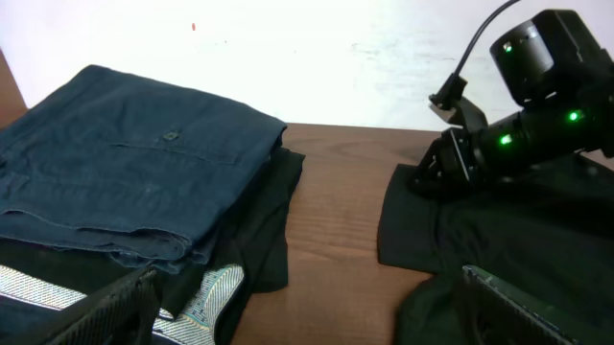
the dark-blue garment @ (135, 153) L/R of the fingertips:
left
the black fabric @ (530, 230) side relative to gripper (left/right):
right
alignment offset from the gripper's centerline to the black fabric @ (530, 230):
right: 0.261 m, down: 0.149 m
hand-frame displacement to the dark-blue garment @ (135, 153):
left: 0.152 m, down: 0.032 m, forward: 0.181 m
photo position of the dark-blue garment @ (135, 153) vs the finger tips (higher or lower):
higher
